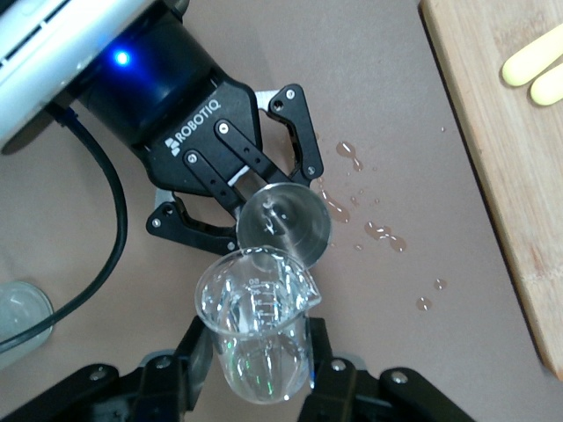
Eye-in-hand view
Camera-to-pixel (291, 72) range in mm?
Answer: 282mm.
Camera-to-pixel (534, 73) range in mm?
Answer: 243mm.
Camera-to-pixel (216, 32) range in mm?
Answer: 284mm.
Camera-to-pixel (518, 268) range in mm?
Answer: 268mm.
Camera-to-pixel (533, 207) range in mm?
Answer: 261mm.
